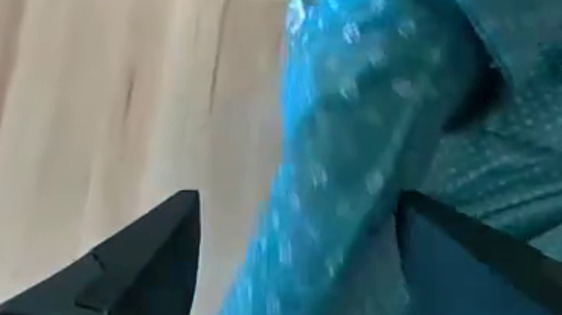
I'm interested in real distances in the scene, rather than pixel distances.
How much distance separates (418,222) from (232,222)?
268 millimetres

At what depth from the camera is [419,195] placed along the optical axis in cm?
10.3

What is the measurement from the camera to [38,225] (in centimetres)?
37.0

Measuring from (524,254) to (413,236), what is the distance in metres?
0.024

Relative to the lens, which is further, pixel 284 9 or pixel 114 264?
pixel 284 9

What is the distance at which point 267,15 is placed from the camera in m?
0.359

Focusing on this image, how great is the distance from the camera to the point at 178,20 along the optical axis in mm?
366

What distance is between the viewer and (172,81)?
0.364 meters

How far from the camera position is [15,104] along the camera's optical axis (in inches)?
14.84

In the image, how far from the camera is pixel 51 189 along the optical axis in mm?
370

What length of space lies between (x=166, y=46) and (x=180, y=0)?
0.121 feet

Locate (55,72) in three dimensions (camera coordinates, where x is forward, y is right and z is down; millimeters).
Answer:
(375, -179, -67)

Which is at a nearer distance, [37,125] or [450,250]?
[450,250]

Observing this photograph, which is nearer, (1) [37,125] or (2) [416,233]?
(2) [416,233]

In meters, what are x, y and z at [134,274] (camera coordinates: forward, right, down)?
(0.067, -0.020, 0.016)

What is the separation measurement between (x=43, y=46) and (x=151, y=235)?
0.357 m

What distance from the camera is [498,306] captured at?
0.073 m
